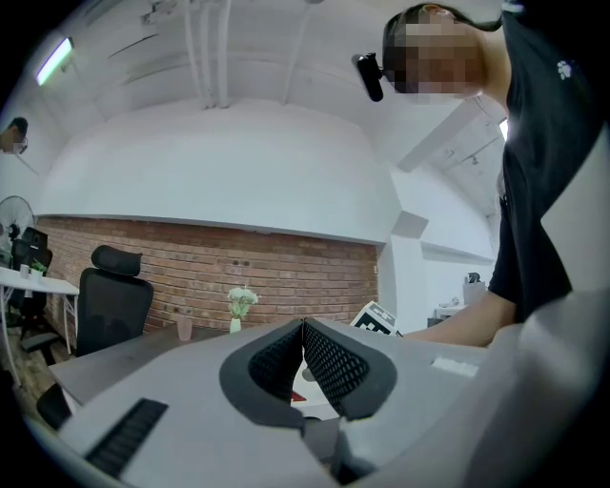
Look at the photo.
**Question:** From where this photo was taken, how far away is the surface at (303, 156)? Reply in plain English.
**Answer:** Close to 45.6 in.

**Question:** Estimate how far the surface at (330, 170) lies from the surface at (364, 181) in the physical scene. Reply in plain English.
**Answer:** That's roughly 14.4 in.

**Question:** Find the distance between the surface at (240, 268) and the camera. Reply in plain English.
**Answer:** Maybe 36.4 in.

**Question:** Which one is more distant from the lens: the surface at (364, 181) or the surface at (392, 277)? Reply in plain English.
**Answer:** The surface at (364, 181) sits farther back.

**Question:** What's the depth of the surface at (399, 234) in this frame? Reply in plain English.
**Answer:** I'd say 44.5 in.

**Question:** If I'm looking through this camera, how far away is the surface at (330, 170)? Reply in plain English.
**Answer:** Somewhere near 47.0 in.

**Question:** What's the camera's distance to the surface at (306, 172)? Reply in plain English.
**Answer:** About 43.8 in from the camera.

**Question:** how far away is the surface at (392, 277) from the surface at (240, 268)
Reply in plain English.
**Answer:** My estimate is 45.4 in.

